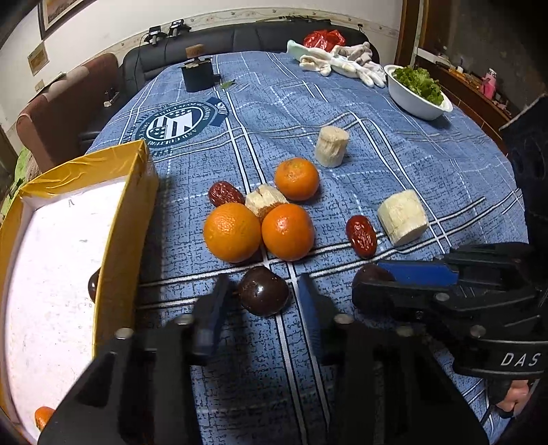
Let me know whether the dark plum exceeds 1.2 centimeters in width. Write 1 for yes and 0 for no.
Answer:
1
Given the dark plum and the small black holder, return the one farther from the camera.
Answer:
small black holder
Distance, the yellow box near column 116, row 219 to the dark plum near column 263, row 291 in cm? Number only.
Answer:
9.3
